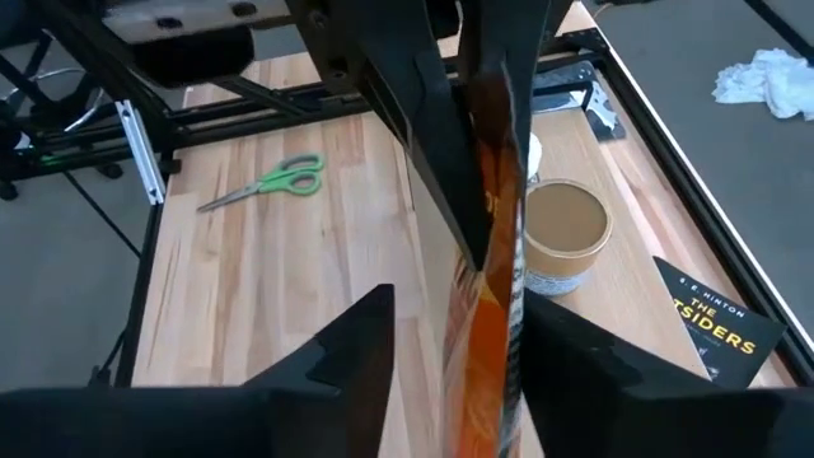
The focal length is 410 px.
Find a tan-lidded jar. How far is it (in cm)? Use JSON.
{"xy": [569, 223], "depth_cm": 25.6}
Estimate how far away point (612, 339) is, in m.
0.073
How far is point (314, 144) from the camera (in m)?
0.655
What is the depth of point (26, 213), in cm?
159.7
